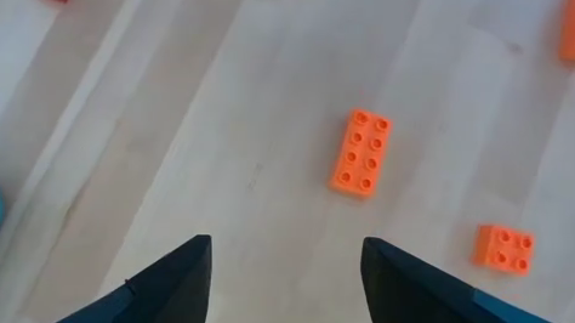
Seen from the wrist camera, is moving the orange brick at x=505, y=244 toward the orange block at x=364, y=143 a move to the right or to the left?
Left
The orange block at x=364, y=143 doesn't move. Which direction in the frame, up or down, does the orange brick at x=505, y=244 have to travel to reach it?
Up
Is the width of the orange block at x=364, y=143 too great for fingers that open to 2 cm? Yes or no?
Yes
